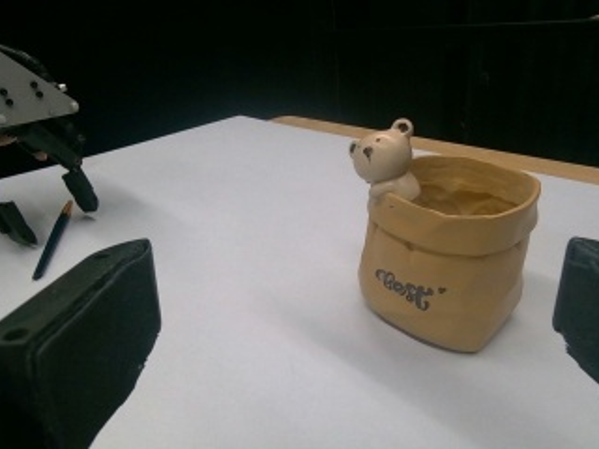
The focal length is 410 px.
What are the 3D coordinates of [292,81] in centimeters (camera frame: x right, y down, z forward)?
(-2.1, -49.9, 141.9)

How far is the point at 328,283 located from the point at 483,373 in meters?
0.104

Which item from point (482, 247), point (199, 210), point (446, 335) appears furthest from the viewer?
point (199, 210)

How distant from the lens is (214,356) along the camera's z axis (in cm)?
21.2

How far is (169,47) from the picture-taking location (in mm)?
993

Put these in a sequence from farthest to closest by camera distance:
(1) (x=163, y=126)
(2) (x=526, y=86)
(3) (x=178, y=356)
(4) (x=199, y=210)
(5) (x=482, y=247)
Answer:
1. (2) (x=526, y=86)
2. (1) (x=163, y=126)
3. (4) (x=199, y=210)
4. (3) (x=178, y=356)
5. (5) (x=482, y=247)

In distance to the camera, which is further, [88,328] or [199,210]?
[199,210]

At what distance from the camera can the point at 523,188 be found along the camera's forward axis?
0.188 metres

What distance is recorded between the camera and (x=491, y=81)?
1.488 m

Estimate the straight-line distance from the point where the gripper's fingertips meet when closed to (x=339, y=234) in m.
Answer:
0.200

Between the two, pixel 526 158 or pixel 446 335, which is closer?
pixel 446 335

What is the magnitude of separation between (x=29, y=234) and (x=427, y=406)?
0.334 meters

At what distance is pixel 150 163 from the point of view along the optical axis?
0.516m

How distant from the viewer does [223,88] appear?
1162 millimetres

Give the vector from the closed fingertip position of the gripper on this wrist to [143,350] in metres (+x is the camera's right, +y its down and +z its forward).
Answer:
(-0.045, 0.016, -0.031)

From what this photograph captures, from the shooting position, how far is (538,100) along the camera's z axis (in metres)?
1.563

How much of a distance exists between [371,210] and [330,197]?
0.180m

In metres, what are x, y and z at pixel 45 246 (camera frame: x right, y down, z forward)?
(-0.209, 0.018, 0.342)

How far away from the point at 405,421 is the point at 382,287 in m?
0.063

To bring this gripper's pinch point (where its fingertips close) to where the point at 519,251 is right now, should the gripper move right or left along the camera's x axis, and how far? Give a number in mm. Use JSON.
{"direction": "right", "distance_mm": 84}

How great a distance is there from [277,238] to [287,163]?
0.567ft

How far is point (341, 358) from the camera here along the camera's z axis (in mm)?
202

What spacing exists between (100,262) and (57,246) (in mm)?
308

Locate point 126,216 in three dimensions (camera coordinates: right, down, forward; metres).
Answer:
(-0.160, -0.008, 0.384)

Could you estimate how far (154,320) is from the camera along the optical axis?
8.6cm

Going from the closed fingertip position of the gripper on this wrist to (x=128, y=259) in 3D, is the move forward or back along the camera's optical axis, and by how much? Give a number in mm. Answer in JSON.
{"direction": "back", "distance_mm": 33}

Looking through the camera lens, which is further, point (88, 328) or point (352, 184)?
point (352, 184)
